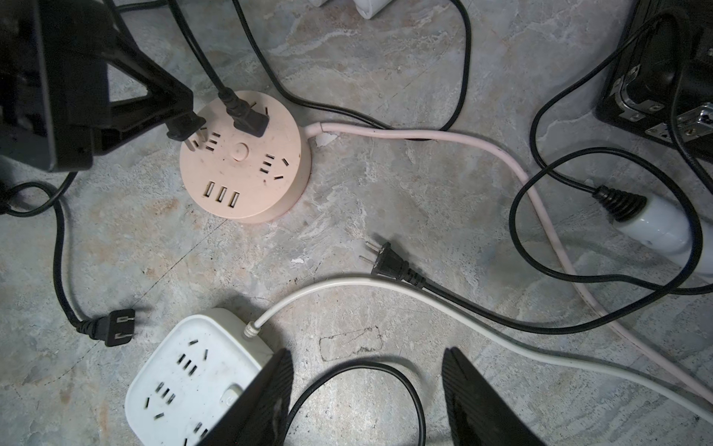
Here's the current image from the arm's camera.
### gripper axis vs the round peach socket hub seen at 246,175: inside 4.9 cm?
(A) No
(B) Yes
A

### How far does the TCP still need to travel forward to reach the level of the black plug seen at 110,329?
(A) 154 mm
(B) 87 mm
B

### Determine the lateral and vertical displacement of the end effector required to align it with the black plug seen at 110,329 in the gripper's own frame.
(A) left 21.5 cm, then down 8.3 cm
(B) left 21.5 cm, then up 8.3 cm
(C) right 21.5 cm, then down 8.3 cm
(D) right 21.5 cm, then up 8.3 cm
A

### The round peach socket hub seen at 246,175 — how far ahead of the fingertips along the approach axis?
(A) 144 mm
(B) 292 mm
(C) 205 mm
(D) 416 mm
A

